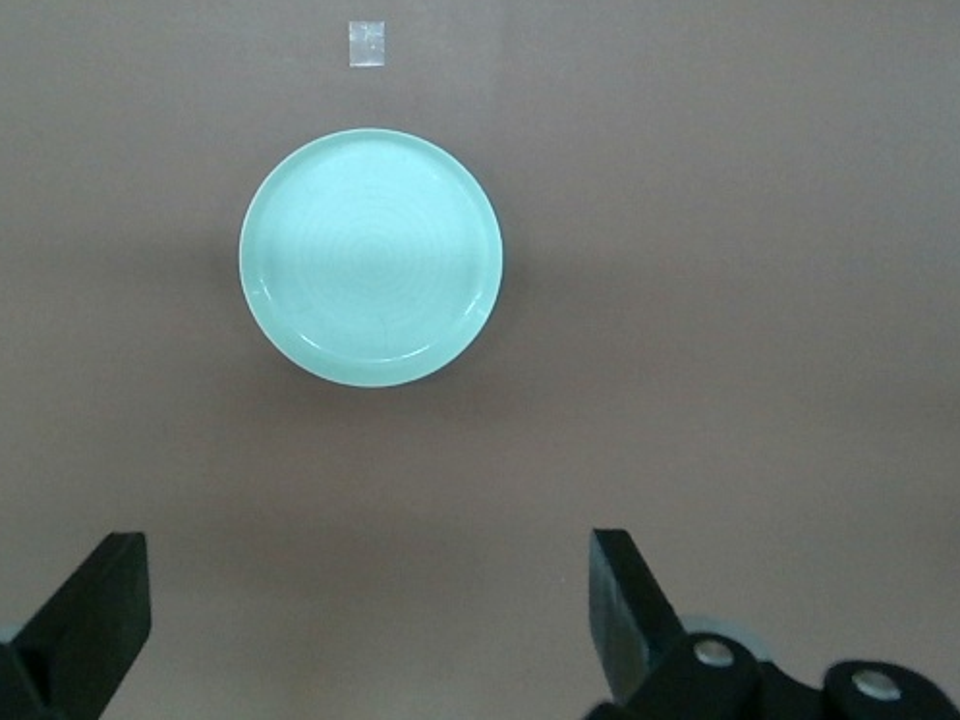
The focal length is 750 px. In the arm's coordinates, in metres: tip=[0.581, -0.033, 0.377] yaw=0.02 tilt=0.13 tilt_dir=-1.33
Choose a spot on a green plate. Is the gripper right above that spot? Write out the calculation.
Green plate: at (369, 238)
Where the gripper would land: (387, 237)
Offset right in the image ≈ -0.013 m
Offset up in the image ≈ -0.001 m
Image right, in the arm's axes = (cos(yaw), sin(yaw)) = (cos(0.02), sin(0.02)) = (1.000, 0.020)
Image up, in the arm's axes = (-sin(yaw), cos(yaw)) = (-0.020, 1.000)
Move = offset right × image right + offset up × image up = -0.013 × (1.000, 0.020) + (-0.001) × (-0.020, 1.000) = (-0.013, -0.001) m
Goal = tip + move = (0.581, -0.033) + (-0.013, -0.001) = (0.568, -0.034) m
Length of the move = √((-0.013)² + (-0.001)²) = 0.013 m
Lined up (within 0.02 m)? 0.013 < 0.02, so yes
